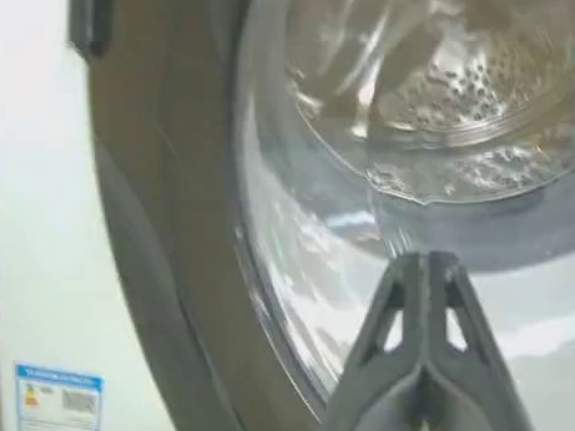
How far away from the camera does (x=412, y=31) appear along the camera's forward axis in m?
0.410

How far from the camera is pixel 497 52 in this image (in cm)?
40.9

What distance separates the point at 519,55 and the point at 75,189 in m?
0.315

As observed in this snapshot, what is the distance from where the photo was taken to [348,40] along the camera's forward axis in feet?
1.358

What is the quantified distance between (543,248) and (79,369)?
395 mm

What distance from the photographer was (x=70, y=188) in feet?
1.488

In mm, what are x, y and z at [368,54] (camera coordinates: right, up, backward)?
(54, 110, -421)

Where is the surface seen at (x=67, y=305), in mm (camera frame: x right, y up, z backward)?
(-163, -69, -515)

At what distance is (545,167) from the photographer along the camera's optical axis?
1.468 feet

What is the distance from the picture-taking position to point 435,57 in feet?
1.371

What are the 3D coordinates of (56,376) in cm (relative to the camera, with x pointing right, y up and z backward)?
(-18.9, -13.6, -56.4)

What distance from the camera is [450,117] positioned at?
1.442ft

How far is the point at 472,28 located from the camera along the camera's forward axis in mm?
404

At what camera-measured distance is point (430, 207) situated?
1.553 feet
